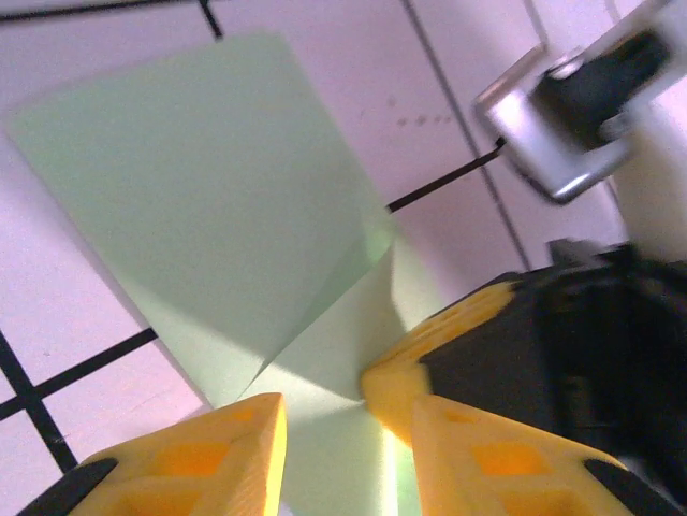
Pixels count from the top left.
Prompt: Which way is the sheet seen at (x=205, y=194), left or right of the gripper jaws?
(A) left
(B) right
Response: A

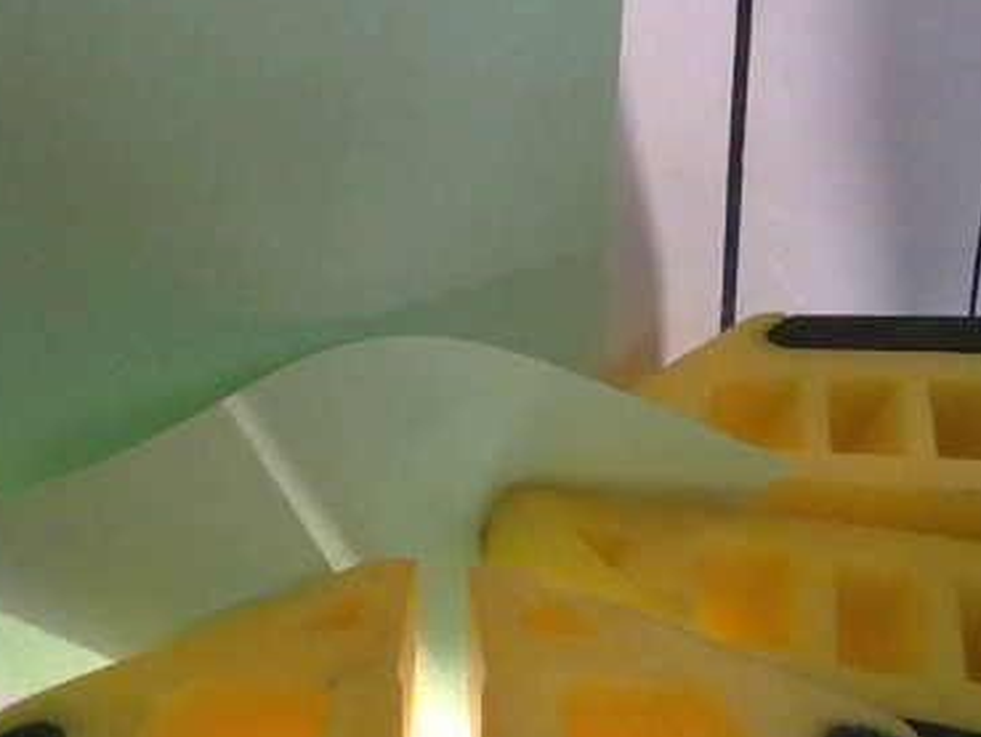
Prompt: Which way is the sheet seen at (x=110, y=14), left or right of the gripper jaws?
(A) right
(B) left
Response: B

